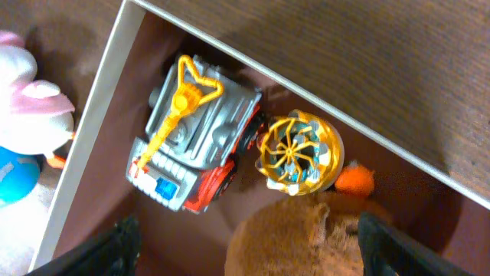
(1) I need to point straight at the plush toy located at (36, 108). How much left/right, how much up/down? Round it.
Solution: To line the gripper up with the plush toy located at (36, 108), it should move 16 cm left and 1 cm up.
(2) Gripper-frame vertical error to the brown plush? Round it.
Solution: Looking through the wrist camera, the vertical separation between the gripper's forward line and the brown plush is 4 cm down.
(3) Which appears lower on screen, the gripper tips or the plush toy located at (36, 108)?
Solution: In the picture, the gripper tips appear lower than the plush toy located at (36, 108).
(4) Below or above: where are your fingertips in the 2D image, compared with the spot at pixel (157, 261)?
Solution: In the 2D image, the fingertips are above the spot at pixel (157, 261).
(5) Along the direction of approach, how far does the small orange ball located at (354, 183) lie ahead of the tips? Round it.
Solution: The gripper's remaining advance to be level with the small orange ball located at (354, 183) is 5 cm.
